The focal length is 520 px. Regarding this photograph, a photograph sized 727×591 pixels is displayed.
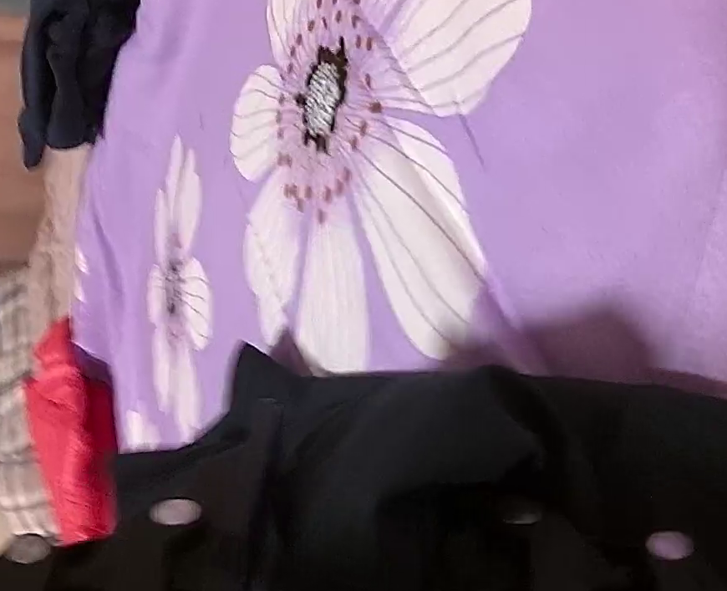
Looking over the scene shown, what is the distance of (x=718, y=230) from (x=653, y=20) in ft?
0.157

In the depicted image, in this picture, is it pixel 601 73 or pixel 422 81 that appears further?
pixel 422 81

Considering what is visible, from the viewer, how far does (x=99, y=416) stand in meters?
0.819

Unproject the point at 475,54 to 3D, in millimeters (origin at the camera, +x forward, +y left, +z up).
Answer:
(135, -32, 69)

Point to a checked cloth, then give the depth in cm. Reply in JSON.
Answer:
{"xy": [12, 341], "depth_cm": 117.0}

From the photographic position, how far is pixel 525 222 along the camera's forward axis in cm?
12.3

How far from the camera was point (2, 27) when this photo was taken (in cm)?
89.4

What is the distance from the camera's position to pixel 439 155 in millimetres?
150

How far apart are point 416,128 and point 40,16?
1.486 ft

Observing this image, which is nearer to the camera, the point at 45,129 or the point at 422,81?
the point at 422,81

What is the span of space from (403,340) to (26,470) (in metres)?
1.229

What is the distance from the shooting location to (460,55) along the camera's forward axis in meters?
0.140

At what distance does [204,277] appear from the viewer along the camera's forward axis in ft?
1.171

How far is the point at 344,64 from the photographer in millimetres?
196

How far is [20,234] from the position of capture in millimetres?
1473

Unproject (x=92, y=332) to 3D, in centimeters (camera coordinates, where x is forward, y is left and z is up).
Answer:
(74.8, 43.6, -6.2)

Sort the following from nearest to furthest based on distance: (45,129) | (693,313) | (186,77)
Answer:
(693,313)
(186,77)
(45,129)

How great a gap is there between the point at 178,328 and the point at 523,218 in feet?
1.194
